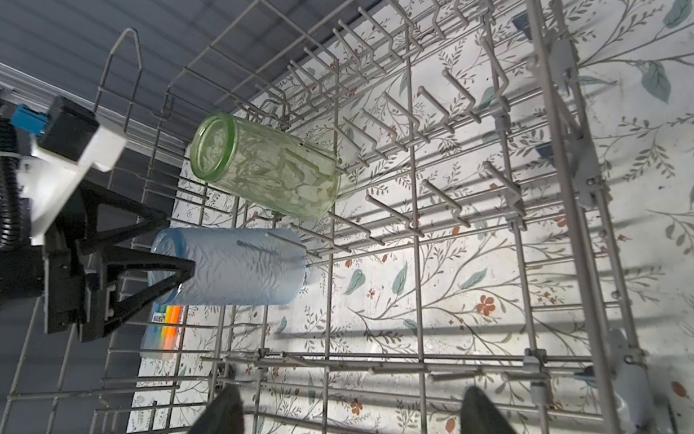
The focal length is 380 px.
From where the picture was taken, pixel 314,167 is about 38.9 cm away.
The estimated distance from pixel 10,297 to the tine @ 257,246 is 19.1 cm.
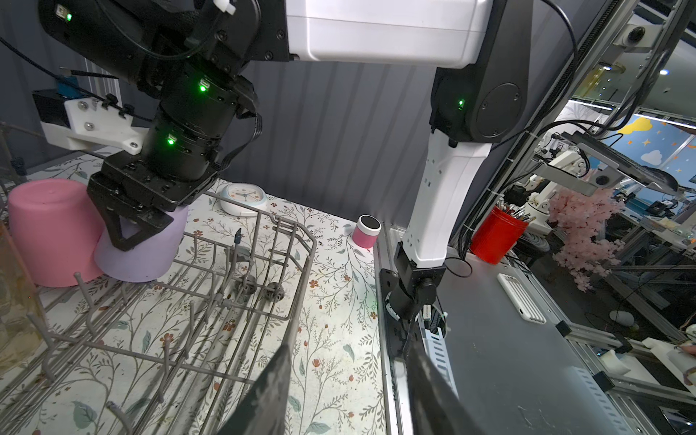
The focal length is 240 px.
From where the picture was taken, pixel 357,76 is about 56.4 cm away.
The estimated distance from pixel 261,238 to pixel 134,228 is 28.6 cm.
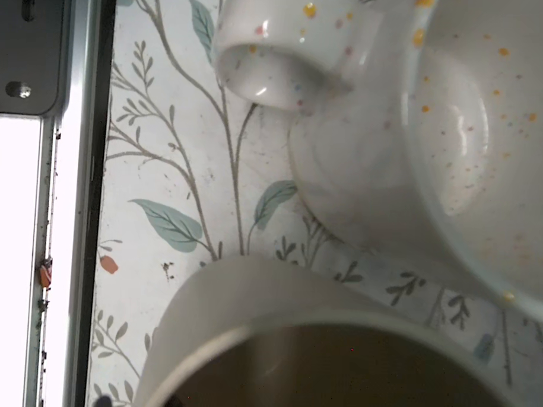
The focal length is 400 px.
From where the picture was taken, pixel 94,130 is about 16.3 cm away.
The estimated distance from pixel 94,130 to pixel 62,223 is 4.2 cm.
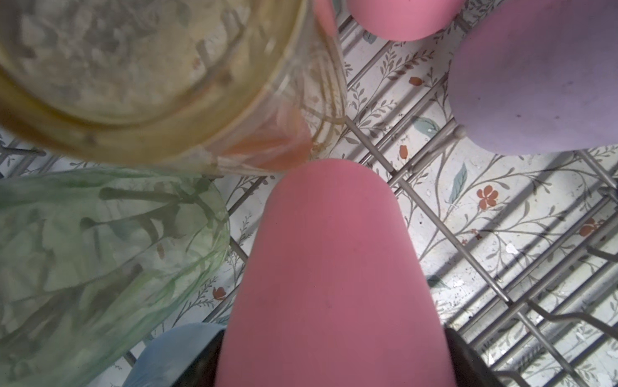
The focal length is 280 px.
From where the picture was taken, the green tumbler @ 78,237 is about 8.8 cm away.
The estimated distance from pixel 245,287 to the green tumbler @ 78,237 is 5.0 cm.
